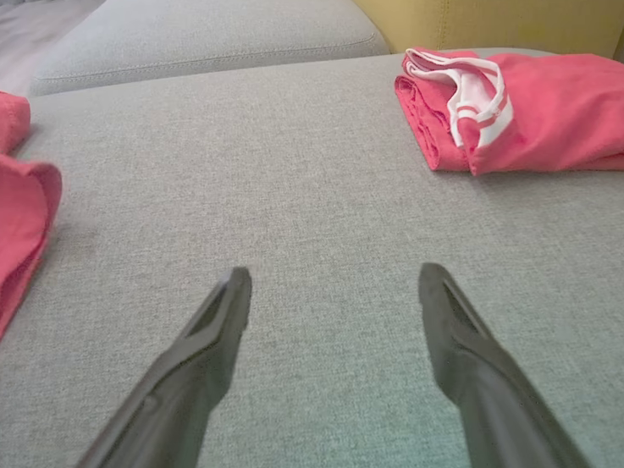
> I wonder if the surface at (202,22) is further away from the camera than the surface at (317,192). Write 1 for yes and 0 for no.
1
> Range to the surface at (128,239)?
21.6 cm
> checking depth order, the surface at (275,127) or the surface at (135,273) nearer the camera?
The surface at (135,273)
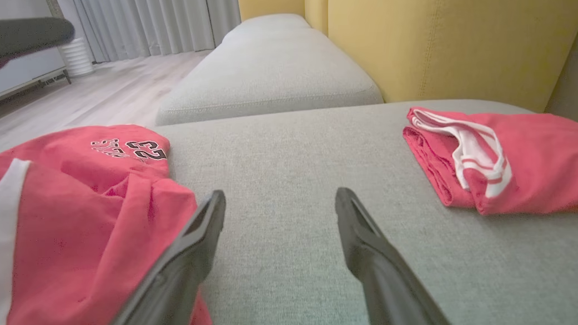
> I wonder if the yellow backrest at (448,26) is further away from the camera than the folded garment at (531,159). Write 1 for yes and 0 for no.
1
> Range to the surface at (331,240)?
20.2 cm
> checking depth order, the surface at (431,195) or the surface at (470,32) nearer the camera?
The surface at (431,195)
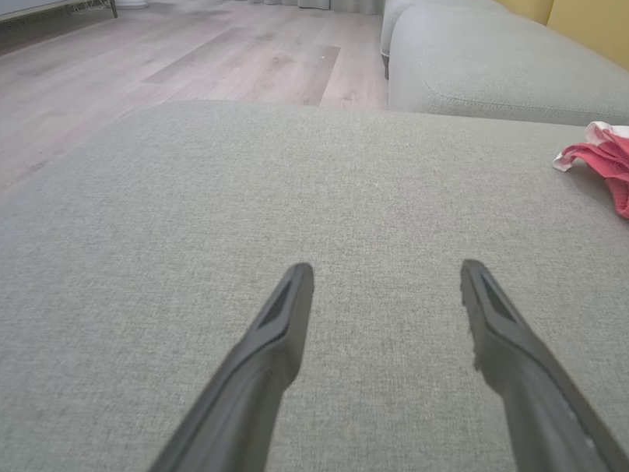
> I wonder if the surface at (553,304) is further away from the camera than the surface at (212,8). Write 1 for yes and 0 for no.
0
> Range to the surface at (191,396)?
18.8 cm
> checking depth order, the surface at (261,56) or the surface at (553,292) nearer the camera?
The surface at (553,292)
